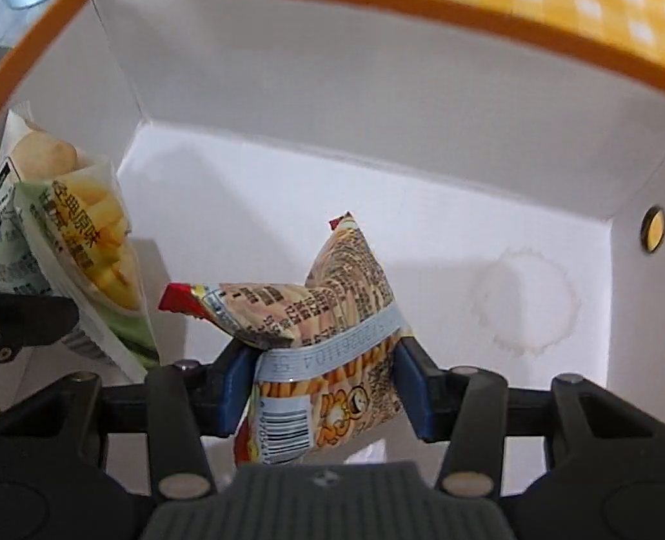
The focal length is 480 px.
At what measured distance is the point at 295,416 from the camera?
11.9 centimetres

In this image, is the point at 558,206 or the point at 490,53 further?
the point at 558,206

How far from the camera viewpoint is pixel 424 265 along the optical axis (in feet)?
0.791

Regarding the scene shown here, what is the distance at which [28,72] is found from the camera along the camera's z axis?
16.8cm

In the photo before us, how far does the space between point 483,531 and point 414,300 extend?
7.37 inches

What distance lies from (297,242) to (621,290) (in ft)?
0.569

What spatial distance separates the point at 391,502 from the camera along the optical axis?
5.4cm

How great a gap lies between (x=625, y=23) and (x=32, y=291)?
46.5 centimetres

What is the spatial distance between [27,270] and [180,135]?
164 mm

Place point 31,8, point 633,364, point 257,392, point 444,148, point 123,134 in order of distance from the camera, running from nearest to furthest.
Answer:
point 257,392 → point 633,364 → point 444,148 → point 123,134 → point 31,8

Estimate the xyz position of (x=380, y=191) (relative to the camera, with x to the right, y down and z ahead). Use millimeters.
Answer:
(26, -42, 257)

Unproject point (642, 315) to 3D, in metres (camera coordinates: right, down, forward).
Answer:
(0.147, 0.024, 0.196)

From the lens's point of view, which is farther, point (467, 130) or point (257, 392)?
point (467, 130)

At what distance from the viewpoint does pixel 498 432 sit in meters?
0.073

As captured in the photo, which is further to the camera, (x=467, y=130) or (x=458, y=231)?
(x=458, y=231)

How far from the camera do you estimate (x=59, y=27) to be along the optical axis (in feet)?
0.578

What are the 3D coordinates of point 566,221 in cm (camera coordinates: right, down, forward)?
(13.2, -2.5, 24.9)

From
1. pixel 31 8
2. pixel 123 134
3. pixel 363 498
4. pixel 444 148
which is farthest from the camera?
pixel 31 8

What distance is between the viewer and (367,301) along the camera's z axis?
0.134 metres

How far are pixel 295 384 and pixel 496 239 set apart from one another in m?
0.166

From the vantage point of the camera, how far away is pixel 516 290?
235 millimetres

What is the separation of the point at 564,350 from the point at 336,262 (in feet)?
0.479

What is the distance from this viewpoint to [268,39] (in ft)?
0.640
